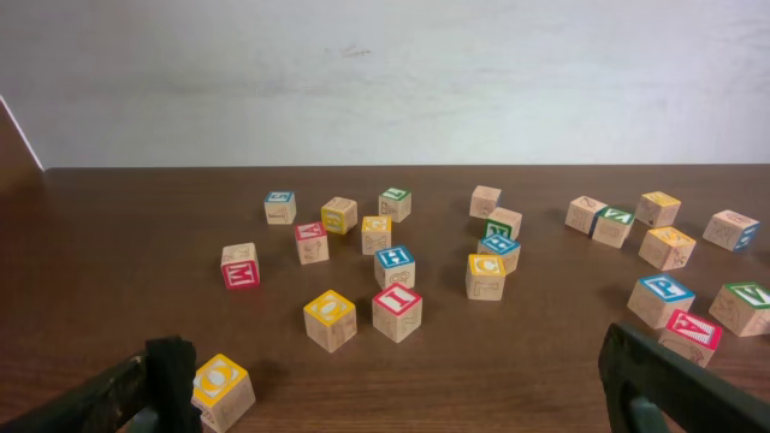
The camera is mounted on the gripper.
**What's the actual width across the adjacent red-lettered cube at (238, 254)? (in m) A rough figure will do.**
Best guess: 0.03 m.

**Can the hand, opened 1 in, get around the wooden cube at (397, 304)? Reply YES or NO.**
NO

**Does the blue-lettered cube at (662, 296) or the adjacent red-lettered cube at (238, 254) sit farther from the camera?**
The adjacent red-lettered cube is further.

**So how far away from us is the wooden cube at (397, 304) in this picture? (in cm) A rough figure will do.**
Estimated at 31 cm.

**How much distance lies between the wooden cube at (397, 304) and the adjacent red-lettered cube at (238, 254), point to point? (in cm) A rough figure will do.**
I get 17 cm.

